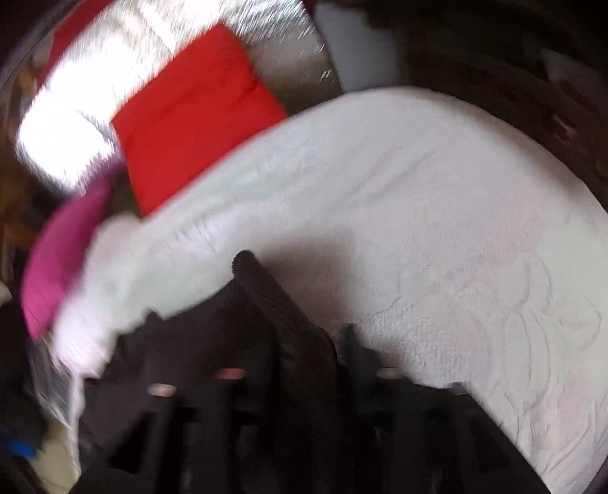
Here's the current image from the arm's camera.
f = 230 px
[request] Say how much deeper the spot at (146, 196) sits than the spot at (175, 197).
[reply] 2 inches
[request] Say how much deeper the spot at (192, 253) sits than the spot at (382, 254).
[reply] 3 inches
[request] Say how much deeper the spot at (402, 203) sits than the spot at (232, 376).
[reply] 4 inches
